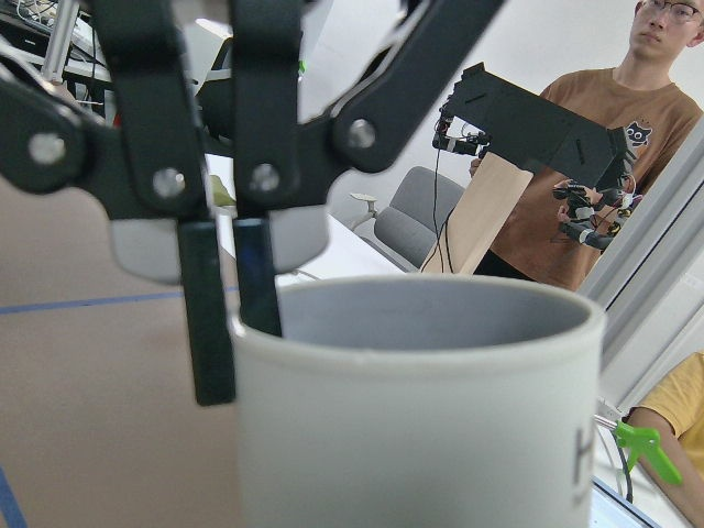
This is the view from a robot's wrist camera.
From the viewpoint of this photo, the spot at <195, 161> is 9.1cm away.
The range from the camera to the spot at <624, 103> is 148.0cm.
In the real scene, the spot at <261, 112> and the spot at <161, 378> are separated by 47.5cm, point to point.
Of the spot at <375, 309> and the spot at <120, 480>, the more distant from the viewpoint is the spot at <120, 480>.
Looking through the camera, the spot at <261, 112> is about 9.2cm away.
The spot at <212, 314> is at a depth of 9.9cm.
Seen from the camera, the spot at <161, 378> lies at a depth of 50.9cm.
